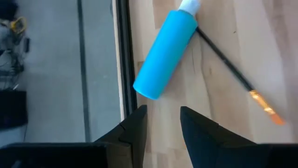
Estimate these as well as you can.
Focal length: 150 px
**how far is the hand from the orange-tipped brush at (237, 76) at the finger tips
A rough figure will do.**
16 centimeters

